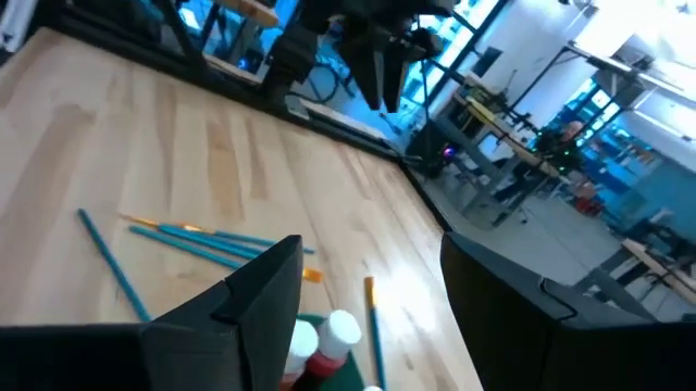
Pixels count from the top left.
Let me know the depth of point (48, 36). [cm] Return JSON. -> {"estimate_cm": 49.5}
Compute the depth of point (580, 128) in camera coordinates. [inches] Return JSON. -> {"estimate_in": 143.4}
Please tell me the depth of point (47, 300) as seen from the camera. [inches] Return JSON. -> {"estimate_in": 9.8}
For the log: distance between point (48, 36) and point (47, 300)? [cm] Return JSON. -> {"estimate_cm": 43.9}
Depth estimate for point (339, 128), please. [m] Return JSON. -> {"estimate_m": 0.830}
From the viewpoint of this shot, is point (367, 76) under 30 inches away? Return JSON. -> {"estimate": true}
